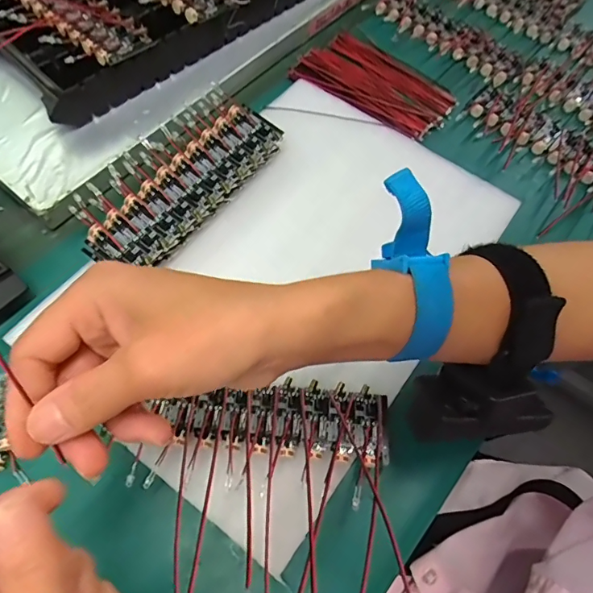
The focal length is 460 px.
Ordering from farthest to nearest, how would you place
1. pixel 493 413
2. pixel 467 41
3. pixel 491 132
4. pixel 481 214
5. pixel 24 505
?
pixel 467 41, pixel 491 132, pixel 481 214, pixel 493 413, pixel 24 505

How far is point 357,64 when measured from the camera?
1.423 feet

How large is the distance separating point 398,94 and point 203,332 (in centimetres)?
34.8

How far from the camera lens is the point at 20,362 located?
6.26 inches

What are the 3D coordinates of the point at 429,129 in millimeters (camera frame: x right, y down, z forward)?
(114, -144, 397)

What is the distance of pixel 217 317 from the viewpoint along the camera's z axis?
0.158 m

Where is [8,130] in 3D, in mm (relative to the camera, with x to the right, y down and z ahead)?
(-220, -127, 352)

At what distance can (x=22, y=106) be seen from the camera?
369mm

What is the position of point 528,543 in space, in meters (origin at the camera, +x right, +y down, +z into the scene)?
(0.182, 0.194, 0.361)

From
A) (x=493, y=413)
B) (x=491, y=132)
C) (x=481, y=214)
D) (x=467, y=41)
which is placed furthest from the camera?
(x=467, y=41)

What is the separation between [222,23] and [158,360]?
0.354 m

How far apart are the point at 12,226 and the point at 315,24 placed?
1.087ft

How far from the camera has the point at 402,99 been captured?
1.361 feet

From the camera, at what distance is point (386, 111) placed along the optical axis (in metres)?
0.408

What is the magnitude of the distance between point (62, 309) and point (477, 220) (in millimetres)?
312

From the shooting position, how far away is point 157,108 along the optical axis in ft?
1.216

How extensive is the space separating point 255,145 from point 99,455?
0.254m

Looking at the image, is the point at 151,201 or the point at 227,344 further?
the point at 151,201

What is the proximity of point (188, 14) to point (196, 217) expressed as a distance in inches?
7.20

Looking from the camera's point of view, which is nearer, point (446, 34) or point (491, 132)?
point (491, 132)

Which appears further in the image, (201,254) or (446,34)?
(446,34)

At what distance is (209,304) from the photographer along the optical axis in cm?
16.0

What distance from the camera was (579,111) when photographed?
1.401 ft
